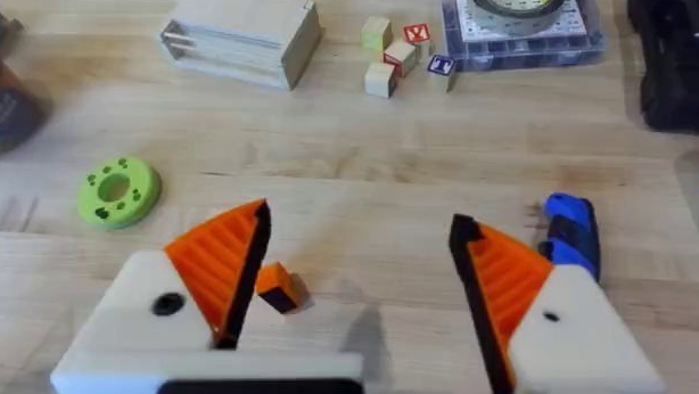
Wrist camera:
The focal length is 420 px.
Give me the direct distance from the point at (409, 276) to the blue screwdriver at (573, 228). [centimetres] 16.1 centimetres.
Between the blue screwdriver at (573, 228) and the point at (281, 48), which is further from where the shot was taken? The point at (281, 48).
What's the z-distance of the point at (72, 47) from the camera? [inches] 24.7 inches.
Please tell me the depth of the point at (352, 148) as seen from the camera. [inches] 19.5 inches.
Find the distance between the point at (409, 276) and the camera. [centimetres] 41.9 centimetres.
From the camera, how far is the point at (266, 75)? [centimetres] 54.9 centimetres.
